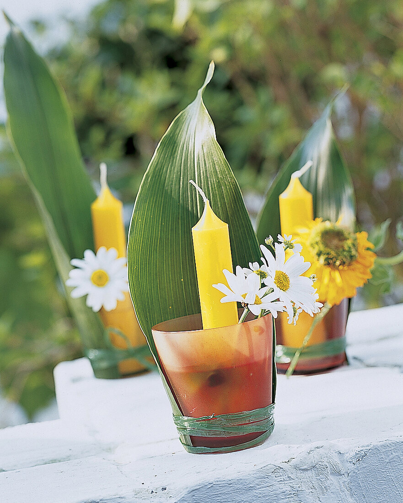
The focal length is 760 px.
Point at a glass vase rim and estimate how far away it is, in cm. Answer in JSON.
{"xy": [202, 329], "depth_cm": 40.3}
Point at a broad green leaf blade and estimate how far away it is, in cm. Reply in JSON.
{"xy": [180, 216], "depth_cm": 43.4}
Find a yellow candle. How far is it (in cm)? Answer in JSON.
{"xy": [115, 240], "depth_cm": 55.4}
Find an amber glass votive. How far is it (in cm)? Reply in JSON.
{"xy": [217, 370], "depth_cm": 40.1}
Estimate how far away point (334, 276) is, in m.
0.472
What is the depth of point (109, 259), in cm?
53.2
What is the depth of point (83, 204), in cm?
55.7
